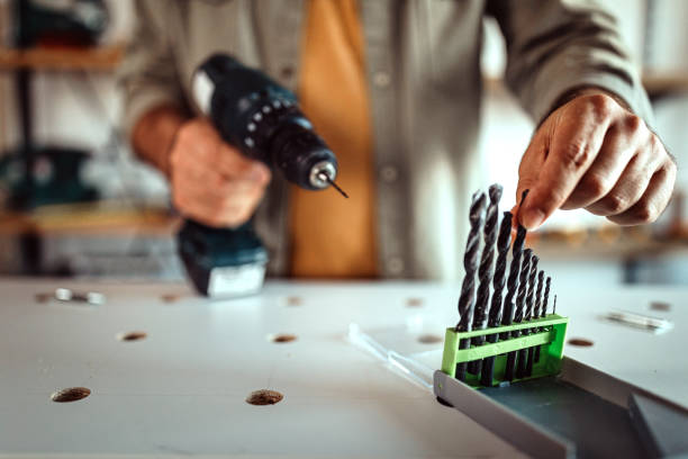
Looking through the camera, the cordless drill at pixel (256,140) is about 0.56 metres away.
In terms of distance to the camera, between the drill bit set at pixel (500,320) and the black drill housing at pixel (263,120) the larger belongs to the black drill housing.
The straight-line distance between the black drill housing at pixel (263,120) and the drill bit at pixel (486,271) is 0.23 metres.
